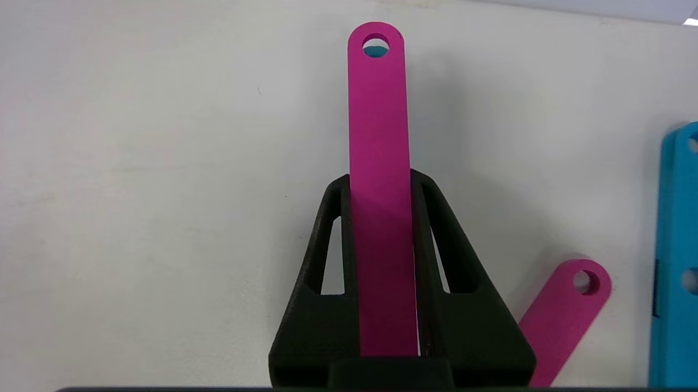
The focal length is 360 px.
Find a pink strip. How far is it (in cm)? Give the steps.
Position in the image: (377, 135)
Edge pixels: (349, 191), (410, 188)
Span in pixels = sqrt((410 - 349)^2 + (191 - 188)^2) = 61 px
True span ≈ 2.1 cm
Distance from the camera = focal length * true span / span in pixels = 360 * 2.1 / 61 = 12.4 cm
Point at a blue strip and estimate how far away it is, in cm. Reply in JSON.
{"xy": [676, 262], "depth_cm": 12.4}
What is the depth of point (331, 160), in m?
0.151
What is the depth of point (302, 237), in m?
0.147
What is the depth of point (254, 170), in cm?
15.4
